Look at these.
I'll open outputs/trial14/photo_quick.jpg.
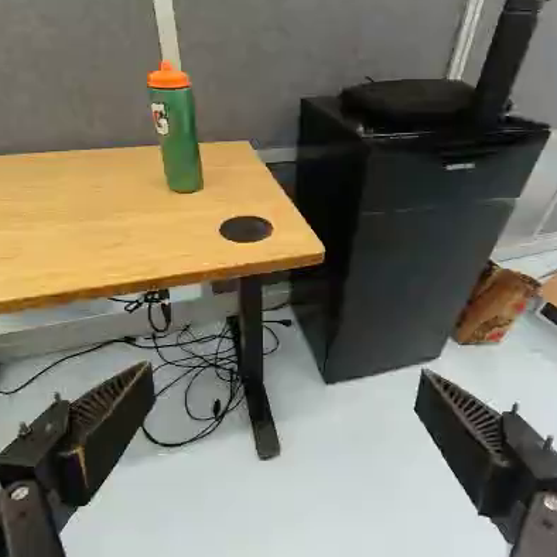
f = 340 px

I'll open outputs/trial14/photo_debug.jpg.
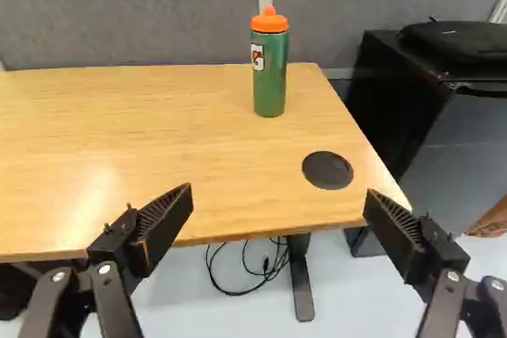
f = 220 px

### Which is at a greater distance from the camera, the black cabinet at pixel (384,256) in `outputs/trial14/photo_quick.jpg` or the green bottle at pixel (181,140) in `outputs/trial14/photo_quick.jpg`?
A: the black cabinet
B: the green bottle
A

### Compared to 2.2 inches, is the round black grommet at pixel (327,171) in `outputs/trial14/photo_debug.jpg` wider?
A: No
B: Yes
B

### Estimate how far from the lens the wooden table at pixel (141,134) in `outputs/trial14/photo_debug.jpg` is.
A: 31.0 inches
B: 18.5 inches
B

